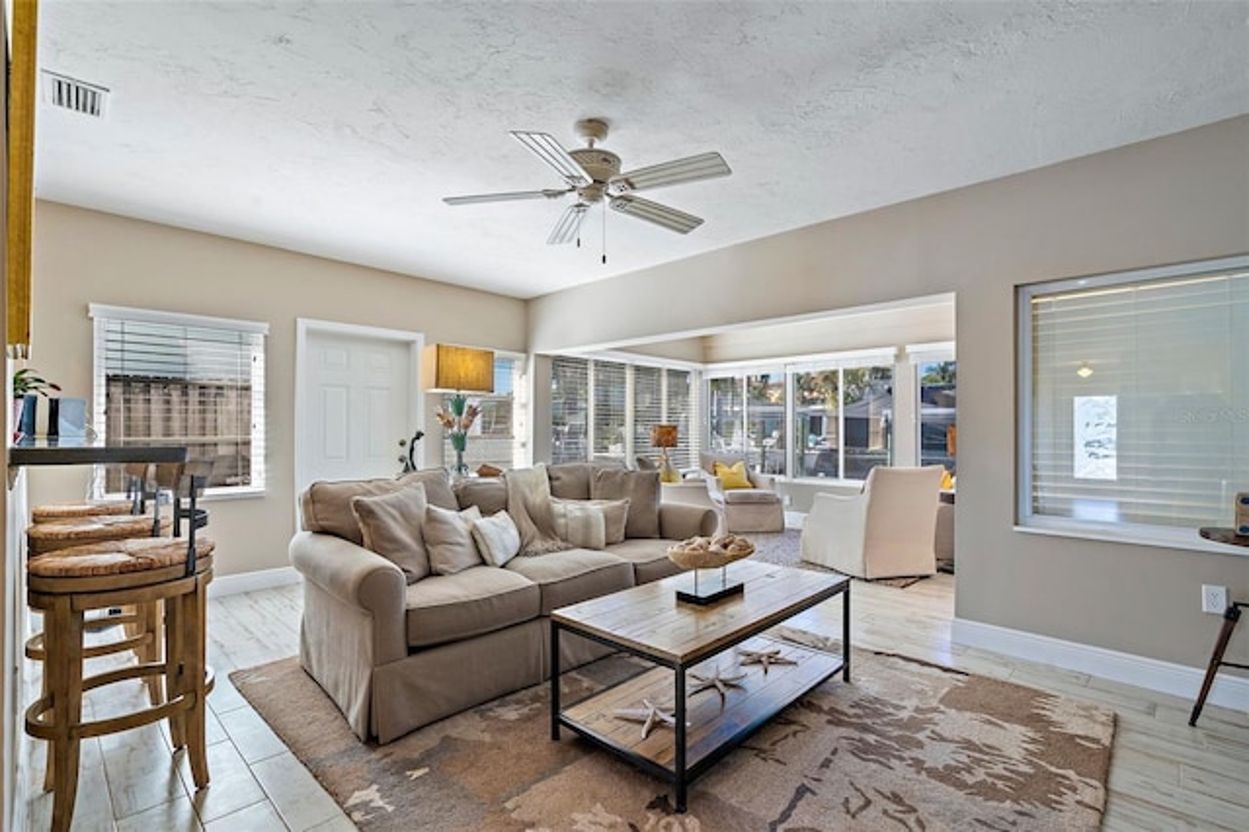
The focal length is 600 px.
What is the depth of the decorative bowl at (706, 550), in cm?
248.9
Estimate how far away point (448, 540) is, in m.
2.998
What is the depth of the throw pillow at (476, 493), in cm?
352.7
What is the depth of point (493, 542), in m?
3.178
